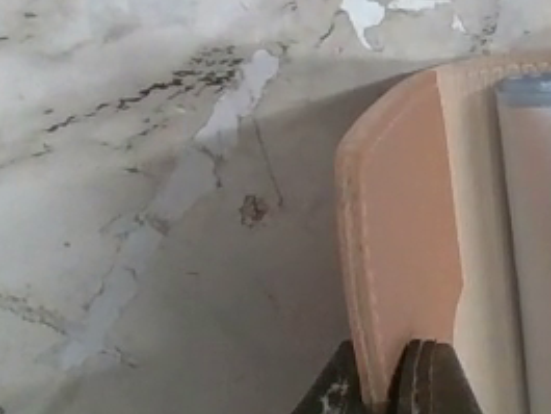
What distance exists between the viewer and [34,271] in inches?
5.70

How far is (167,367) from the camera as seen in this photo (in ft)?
0.511

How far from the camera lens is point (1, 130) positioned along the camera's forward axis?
0.139 metres

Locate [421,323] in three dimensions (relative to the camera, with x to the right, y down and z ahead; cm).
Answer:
(2.3, 1.8, 13.9)

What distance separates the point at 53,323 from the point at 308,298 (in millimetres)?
43

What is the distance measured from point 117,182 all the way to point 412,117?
4.8 centimetres

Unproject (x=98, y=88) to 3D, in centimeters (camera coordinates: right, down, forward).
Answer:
(-2.6, -1.8, 14.3)

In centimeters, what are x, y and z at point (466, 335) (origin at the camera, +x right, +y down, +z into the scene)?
(3.7, 2.5, 16.9)

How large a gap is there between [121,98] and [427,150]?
0.050 m

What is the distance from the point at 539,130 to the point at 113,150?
73 millimetres

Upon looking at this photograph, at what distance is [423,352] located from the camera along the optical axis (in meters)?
0.131

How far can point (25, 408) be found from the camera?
149mm

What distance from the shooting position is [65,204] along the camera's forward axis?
144mm

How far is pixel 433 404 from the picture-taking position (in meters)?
0.109

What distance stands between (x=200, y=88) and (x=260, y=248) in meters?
0.029

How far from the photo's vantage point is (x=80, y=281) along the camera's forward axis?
0.148m

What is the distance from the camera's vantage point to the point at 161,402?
157 mm

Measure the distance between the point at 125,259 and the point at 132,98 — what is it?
25 mm
